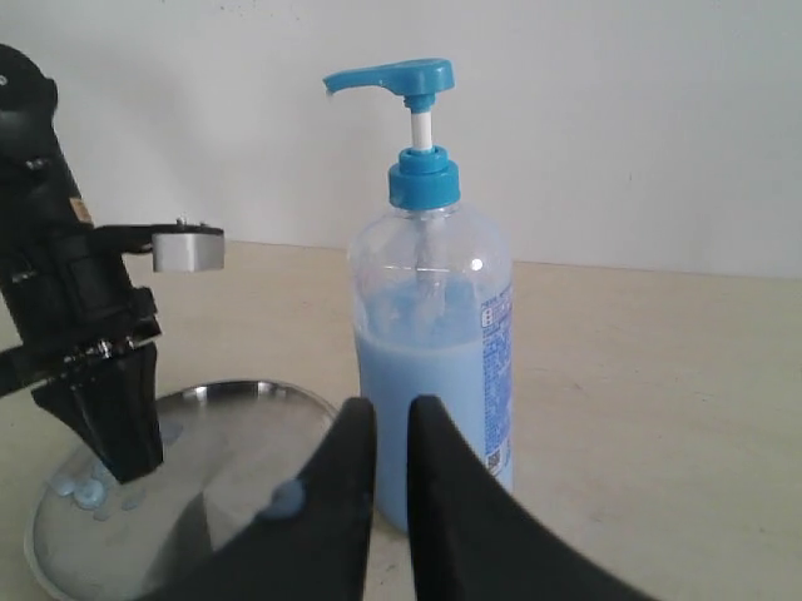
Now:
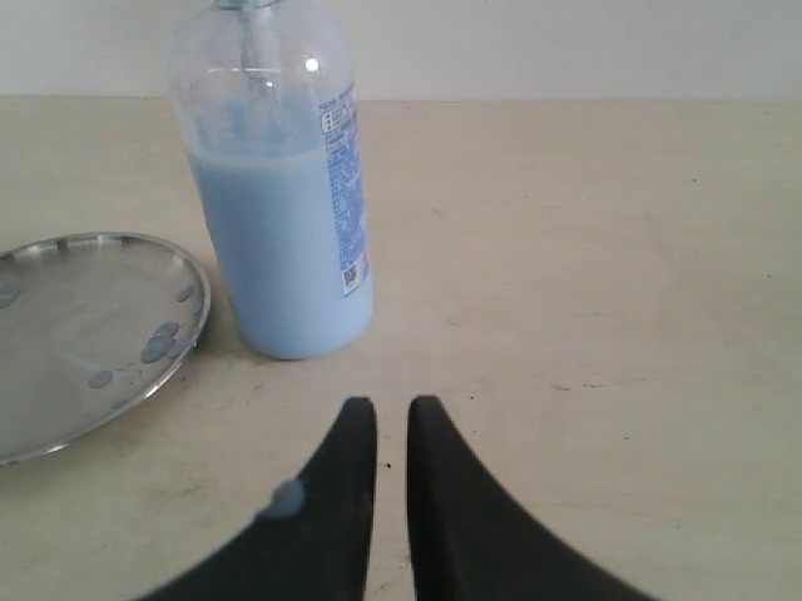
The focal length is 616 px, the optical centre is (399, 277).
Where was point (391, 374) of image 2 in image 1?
hidden
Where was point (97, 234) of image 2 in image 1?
[259, 381]
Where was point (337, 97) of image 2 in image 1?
[498, 294]
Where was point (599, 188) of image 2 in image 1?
[761, 377]
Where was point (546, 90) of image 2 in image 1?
[696, 264]
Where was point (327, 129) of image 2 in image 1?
[486, 323]
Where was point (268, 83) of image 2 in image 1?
[436, 282]
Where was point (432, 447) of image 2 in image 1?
on the gripper
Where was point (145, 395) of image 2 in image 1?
hidden
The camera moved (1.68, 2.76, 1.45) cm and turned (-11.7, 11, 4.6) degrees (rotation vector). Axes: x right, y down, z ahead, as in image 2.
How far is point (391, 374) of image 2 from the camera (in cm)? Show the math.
Match in image 1: hidden, so can't triangulate
Depth by eye ≈ 34.6 cm
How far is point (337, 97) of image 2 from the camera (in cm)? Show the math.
Match in image 1: (498, 294)
Lens distortion: small
Corrected for the turn = (498, 294) rotated by (11.7, -11, -4.6) degrees = (375, 164)
Parallax in y = 164 − 97 = 67 px
Pixels from centre = 164 − 277 = -113 px
Depth = (focal length × move down − pixels from centre × move ahead) / parallax = (616 × 2.76 − (-113) × 1.45) / 67 = (1700.16 − (-163.85)) / 67 = 1864.01 / 67 = 27.8 cm
